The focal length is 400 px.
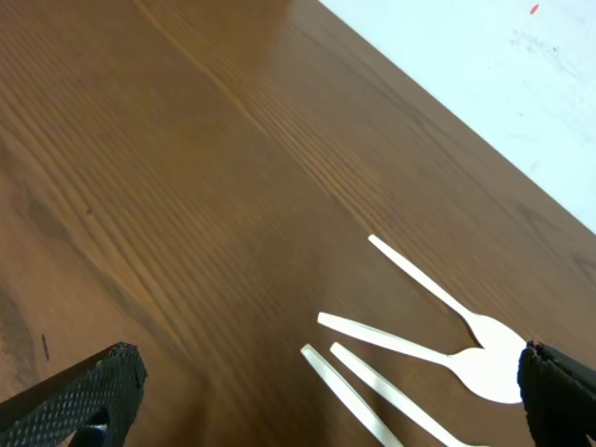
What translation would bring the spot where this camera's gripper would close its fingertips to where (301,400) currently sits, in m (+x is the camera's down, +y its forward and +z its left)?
(0.067, 0.134, 0.004)

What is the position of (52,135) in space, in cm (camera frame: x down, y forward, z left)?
(-5.9, 28.3, 16.5)

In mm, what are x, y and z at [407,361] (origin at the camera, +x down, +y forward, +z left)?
(96, 273, -76)

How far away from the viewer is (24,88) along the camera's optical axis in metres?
0.301

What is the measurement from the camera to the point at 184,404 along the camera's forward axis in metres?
0.207

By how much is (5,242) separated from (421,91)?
55.2 centimetres

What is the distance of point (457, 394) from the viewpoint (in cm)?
27.2

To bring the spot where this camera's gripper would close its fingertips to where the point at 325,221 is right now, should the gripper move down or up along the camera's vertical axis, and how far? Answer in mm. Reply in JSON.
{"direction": "up", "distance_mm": 35}

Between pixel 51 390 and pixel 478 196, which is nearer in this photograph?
pixel 51 390

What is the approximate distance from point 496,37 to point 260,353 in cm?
52.6

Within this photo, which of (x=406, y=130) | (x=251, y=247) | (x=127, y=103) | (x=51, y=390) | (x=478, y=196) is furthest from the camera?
(x=406, y=130)

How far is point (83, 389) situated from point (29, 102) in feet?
0.941

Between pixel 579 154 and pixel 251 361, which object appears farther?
pixel 579 154

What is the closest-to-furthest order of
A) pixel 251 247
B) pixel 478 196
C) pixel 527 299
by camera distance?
pixel 251 247 < pixel 527 299 < pixel 478 196

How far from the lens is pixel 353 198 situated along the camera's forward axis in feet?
1.209

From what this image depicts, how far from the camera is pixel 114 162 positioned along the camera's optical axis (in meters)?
0.289

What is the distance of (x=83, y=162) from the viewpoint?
279mm

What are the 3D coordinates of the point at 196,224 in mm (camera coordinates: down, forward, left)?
(0, 281, 68)

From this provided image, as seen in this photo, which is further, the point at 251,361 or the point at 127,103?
the point at 127,103

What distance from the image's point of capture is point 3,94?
28.9 cm

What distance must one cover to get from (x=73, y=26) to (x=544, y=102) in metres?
0.549

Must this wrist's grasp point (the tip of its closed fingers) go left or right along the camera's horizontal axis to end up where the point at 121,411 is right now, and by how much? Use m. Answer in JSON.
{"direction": "left", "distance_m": 0.044}

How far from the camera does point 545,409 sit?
0.267ft

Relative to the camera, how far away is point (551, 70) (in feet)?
1.635

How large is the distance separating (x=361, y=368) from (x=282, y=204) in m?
0.140

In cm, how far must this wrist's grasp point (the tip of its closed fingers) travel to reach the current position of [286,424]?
14.4

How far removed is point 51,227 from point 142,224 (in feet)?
0.159
